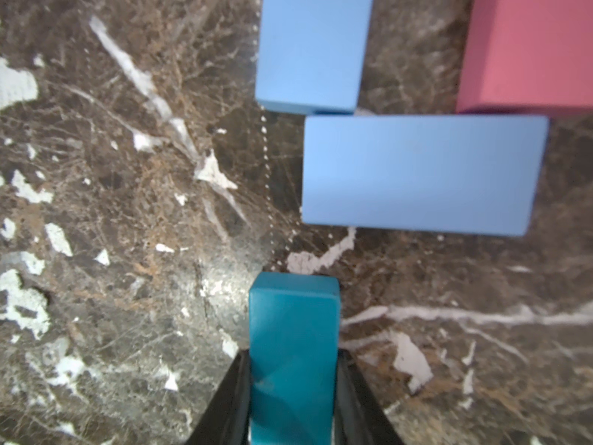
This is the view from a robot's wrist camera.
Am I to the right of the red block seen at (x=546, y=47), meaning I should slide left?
No
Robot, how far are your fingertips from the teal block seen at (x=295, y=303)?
The gap is 1 inch.
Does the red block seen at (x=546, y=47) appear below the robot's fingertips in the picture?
No.
